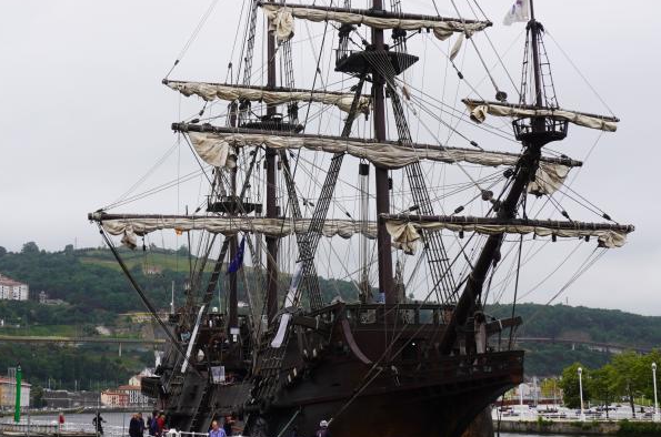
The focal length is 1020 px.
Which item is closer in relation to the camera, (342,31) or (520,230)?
(520,230)

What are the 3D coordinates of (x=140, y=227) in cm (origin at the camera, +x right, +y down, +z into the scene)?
(-837, 42, 4488)

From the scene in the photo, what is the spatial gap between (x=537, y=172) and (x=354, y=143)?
663 cm

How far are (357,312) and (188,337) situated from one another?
71.0ft

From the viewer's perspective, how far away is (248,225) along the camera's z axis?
151 ft

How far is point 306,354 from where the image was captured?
3199 centimetres

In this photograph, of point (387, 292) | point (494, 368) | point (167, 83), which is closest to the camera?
point (494, 368)

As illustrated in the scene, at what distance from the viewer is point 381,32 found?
38.3m

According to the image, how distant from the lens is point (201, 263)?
171 ft

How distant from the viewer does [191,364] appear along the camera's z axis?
44761mm

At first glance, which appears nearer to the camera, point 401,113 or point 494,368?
point 494,368

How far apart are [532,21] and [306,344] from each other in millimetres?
12173

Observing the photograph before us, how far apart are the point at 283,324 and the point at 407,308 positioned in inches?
186

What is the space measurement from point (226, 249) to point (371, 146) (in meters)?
18.0

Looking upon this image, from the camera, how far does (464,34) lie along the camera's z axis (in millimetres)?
39322

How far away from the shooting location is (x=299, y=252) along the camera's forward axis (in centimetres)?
3835

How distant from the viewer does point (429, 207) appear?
3731cm

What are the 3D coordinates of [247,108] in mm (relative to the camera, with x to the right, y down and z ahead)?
(-4162, -5522, 50829)

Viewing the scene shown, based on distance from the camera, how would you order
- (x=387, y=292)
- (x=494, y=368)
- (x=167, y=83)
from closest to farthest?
1. (x=494, y=368)
2. (x=387, y=292)
3. (x=167, y=83)

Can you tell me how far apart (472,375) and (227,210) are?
82.6 feet

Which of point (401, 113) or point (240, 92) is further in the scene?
point (240, 92)

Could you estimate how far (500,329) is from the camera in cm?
3036

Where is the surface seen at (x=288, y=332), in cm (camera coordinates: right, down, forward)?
(-144, 389, 3469)
